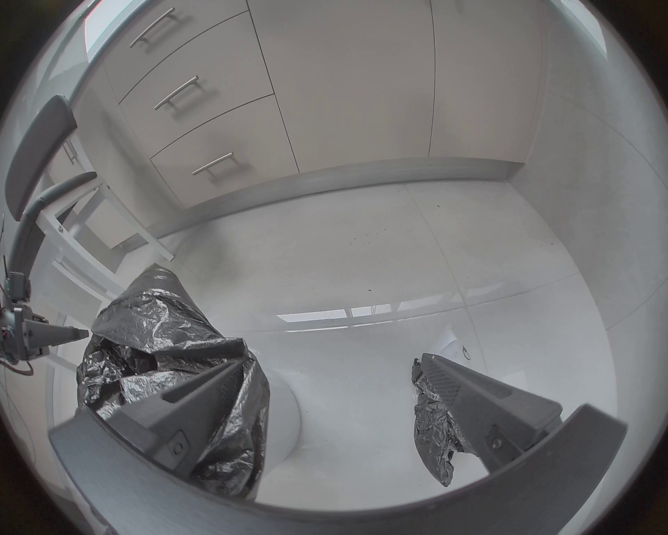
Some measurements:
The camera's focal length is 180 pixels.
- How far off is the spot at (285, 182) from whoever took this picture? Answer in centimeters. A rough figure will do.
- It's roughly 56 centimeters from the lens.
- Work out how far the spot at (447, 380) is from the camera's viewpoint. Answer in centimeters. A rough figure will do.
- Looks like 7 centimeters.
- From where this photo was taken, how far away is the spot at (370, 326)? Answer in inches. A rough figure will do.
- 13 inches or so.
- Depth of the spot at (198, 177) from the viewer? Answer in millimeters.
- 445 millimeters or so.
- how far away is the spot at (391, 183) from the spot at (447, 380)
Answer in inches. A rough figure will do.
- Around 25 inches, point to point.
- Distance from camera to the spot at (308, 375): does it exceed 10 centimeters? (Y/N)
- Y
